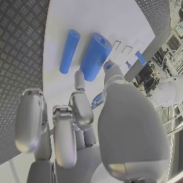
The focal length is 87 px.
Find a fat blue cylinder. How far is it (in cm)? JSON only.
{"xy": [95, 56], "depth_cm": 11.9}
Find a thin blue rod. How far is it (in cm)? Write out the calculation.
Location: (69, 51)
Opposite edges: (62, 73), (75, 31)
Apparent size = sqrt((75 - 62)^2 + (73 - 31)^2) = 44 px
Physical size: about 5.0 cm
Distance from the camera = focal length * physical size / apparent size = 87 * 5.0 / 44 = 9.9 cm
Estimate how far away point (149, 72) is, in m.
1.786
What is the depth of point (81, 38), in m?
0.110
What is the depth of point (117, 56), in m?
0.222
